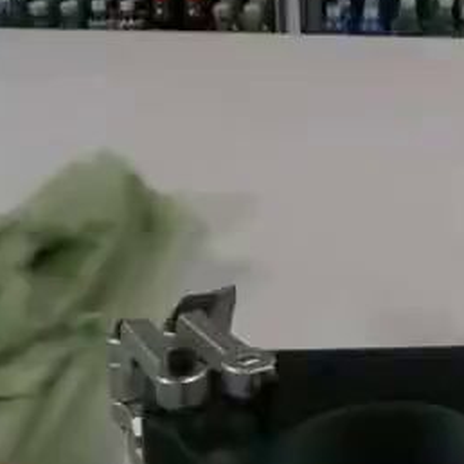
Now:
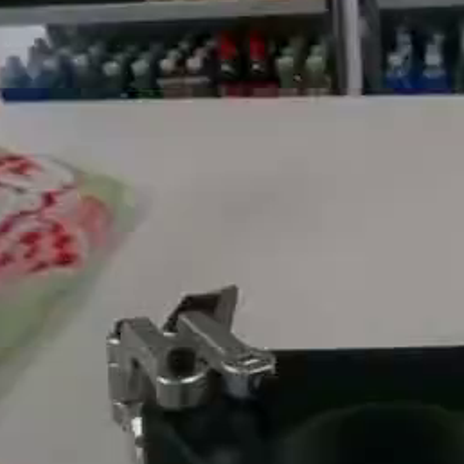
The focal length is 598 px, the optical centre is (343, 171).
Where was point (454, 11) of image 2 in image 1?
out of view
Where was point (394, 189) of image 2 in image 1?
[319, 124]
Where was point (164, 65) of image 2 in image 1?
[95, 6]
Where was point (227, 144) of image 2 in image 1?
[154, 77]
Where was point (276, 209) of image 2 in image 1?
[201, 139]
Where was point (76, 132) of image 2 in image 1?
out of view
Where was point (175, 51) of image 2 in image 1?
out of view
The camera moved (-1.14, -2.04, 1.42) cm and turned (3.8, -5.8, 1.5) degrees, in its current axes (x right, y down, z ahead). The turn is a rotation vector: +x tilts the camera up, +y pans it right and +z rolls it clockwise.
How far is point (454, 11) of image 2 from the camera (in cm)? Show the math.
In image 1: out of view, so can't triangulate
Estimated depth ≈ 146.8 cm
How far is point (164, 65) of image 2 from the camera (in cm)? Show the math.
In image 1: (95, 6)
Lens distortion: small
Without the rotation = (95, 6) rotated by (-3.8, 5.8, -1.5) degrees = (163, 58)
Disparity in y = 58 − 65 = -7 px, too small to triangulate
Estimated depth ≈ 142.2 cm
